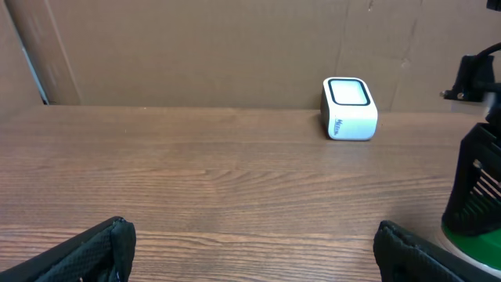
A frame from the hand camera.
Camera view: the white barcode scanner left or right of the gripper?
Right.

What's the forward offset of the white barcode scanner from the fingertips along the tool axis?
About 38 centimeters.

